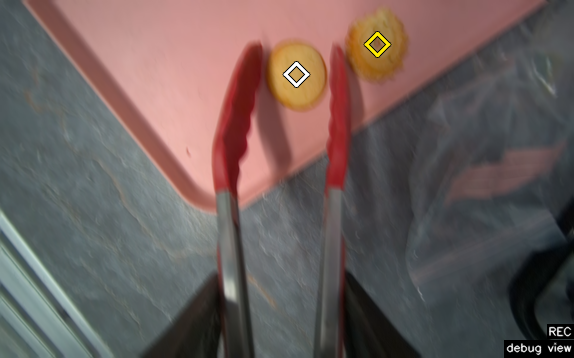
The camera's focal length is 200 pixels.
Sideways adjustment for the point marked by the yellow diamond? 6.4 centimetres right.
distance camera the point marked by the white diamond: 13.7 centimetres.
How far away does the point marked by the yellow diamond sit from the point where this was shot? 13.7 centimetres.
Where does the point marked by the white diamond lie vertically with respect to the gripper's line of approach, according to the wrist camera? 8.3 centimetres up.
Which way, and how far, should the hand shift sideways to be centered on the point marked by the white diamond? 0.8 centimetres right.
